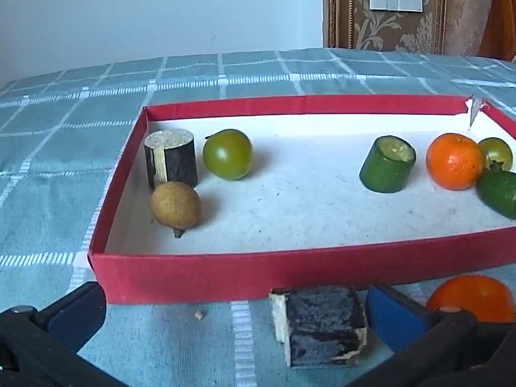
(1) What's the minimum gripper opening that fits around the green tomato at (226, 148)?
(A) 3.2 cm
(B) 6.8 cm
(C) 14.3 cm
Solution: A
